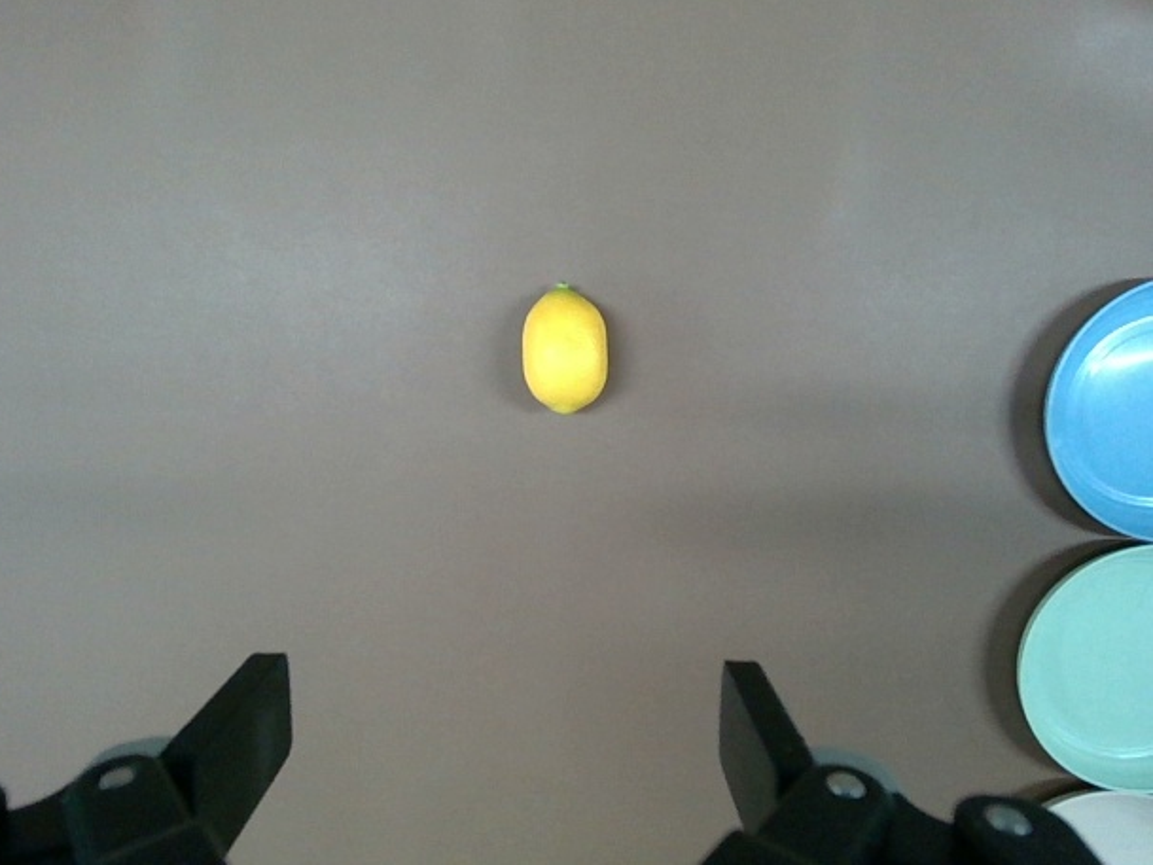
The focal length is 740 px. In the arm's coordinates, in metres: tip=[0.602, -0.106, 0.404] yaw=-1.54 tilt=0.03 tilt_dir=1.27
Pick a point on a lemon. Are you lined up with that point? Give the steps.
Lemon: at (567, 326)
Where the gripper would land: (555, 457)
Offset right in the image ≈ 0.011 m
Offset up in the image ≈ 0.099 m
Image right, in the arm's axes = (cos(yaw), sin(yaw)) = (cos(-1.54), sin(-1.54)) = (0.031, -1.000)
Image up, in the arm's axes = (-sin(yaw), cos(yaw)) = (1.000, 0.031)
Move = offset right × image right + offset up × image up = 0.011 × (0.031, -1.000) + 0.099 × (1.000, 0.031) = (0.099, -0.008) m
New position = tip + move = (0.602, -0.106) + (0.099, -0.008) = (0.701, -0.114) m
Length of the move = √(0.099² + (-0.008)²) = 0.099 m
Lined up (within 0.02 m)? 0.099 ≥ 0.02, so no
